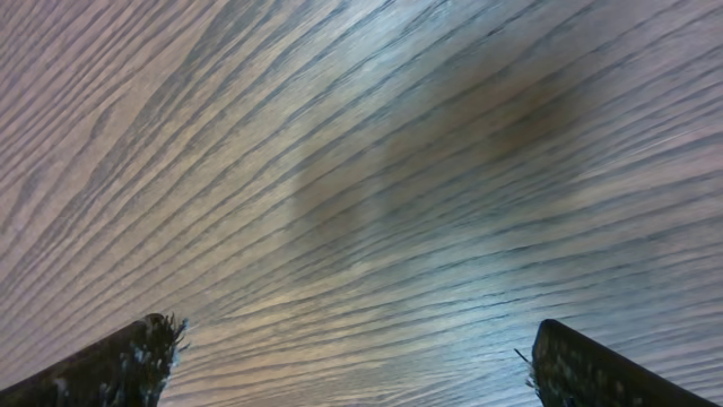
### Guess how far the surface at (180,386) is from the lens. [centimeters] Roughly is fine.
23 cm

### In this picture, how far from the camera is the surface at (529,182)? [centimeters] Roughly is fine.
13 cm

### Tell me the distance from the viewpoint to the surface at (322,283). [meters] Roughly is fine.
0.18 m

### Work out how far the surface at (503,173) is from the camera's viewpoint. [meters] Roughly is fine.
0.14 m

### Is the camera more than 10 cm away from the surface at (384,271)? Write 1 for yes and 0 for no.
1

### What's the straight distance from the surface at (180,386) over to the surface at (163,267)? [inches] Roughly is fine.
4 in

